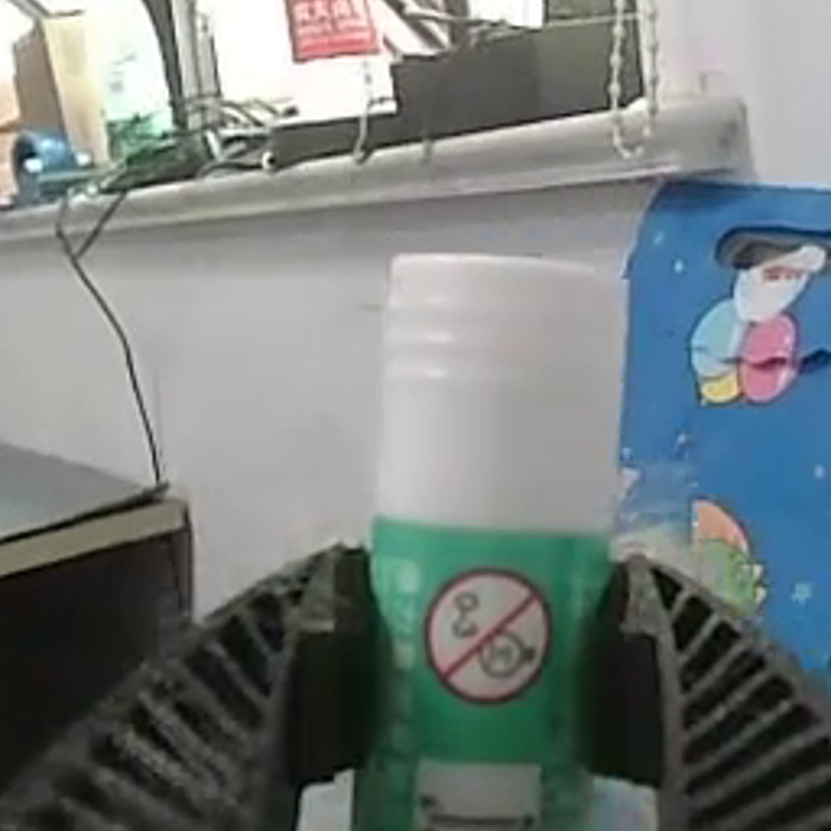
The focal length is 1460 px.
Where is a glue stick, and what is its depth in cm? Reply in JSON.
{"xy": [501, 352], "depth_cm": 12.5}
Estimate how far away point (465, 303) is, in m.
0.13
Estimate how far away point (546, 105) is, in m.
0.75
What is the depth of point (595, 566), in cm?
12.9
